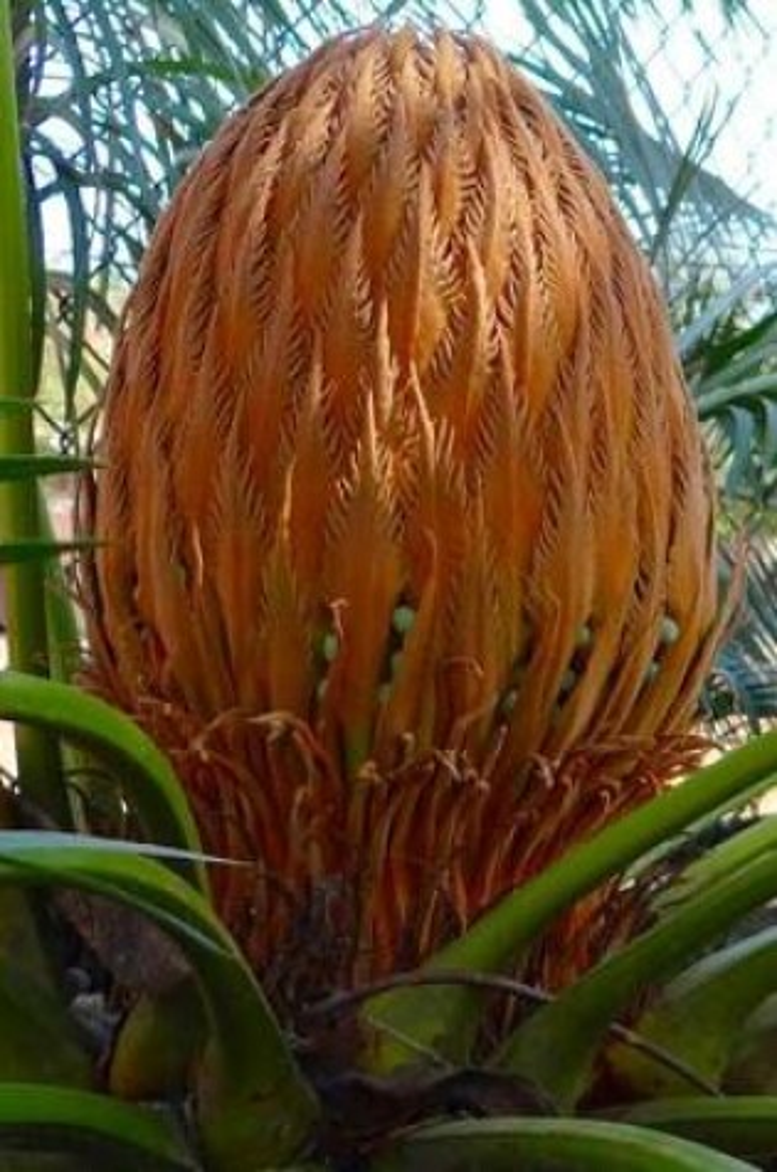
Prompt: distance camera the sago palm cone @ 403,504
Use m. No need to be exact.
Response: 1.5 m

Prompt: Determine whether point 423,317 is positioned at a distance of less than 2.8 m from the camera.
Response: yes

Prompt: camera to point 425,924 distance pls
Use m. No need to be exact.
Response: 1.5 m

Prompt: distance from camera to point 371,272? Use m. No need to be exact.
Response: 1.5 m

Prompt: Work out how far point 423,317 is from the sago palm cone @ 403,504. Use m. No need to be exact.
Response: 0.1 m

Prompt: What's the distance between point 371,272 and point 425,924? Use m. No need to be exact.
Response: 0.3 m

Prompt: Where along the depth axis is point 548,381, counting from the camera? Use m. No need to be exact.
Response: 1.5 m

